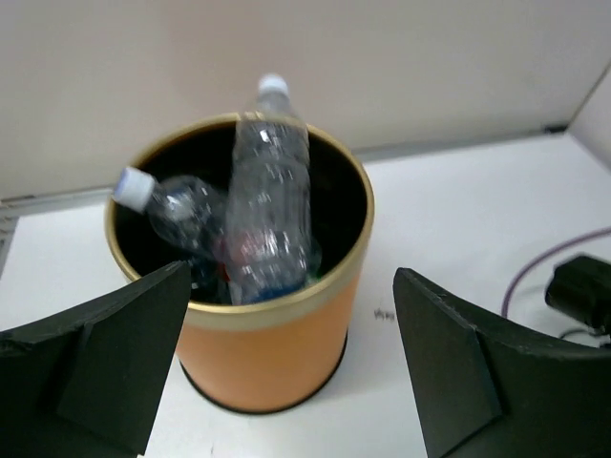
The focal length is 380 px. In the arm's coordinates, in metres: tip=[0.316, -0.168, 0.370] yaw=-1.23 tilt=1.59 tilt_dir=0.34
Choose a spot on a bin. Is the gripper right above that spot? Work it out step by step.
Bin: at (258, 358)
Spot straight below the gripper: (287, 451)
Gap right in the picture ≈ -0.027 m
Gap up in the picture ≈ 0.037 m
Picture right, in the arm's axes = (cos(yaw), sin(yaw)) = (cos(-1.23), sin(-1.23)) = (0.334, -0.942)
Picture up, in the arm's axes = (-sin(yaw), cos(yaw)) = (0.942, 0.334)
Move = gap right × picture right + gap up × picture up = -0.027 × (0.334, -0.942) + 0.037 × (0.942, 0.334) = (0.026, 0.038) m
Target = tip + move = (0.316, -0.168) + (0.026, 0.038) = (0.342, -0.130) m
Distance to move = √(0.026² + 0.038²) = 0.046 m
Lined up (within 0.02 m)? 0.046 ≥ 0.02, so no
